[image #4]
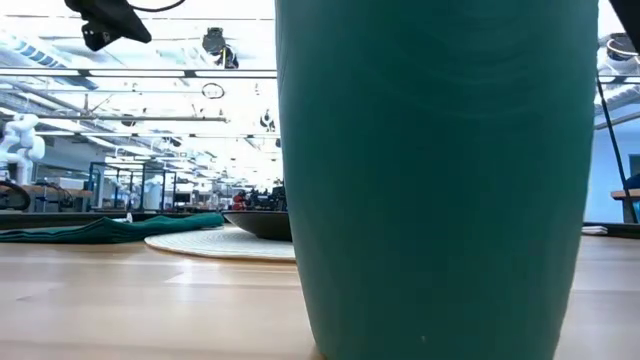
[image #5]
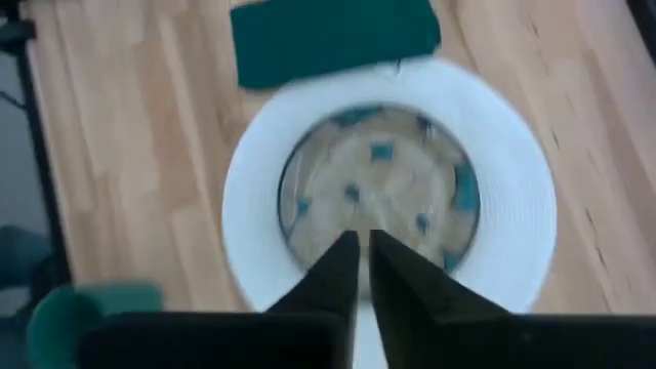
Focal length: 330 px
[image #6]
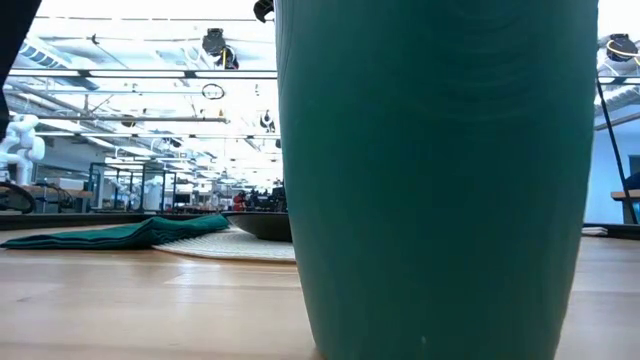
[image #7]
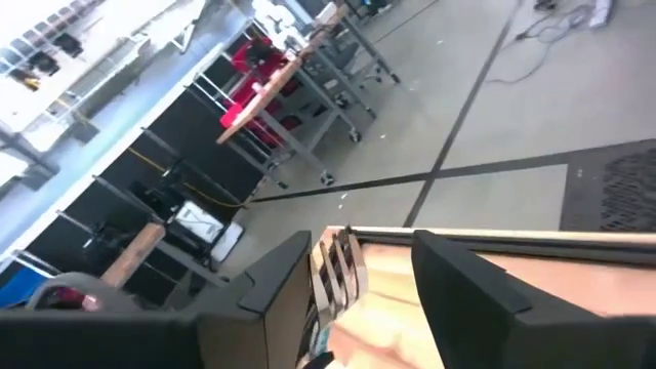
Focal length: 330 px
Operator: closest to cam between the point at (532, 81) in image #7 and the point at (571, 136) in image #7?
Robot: point at (571, 136) in image #7
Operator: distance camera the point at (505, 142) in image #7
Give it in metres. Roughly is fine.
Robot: 1.82
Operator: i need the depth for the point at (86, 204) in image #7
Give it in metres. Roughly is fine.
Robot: 3.81
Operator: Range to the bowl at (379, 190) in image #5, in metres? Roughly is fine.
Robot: 0.37
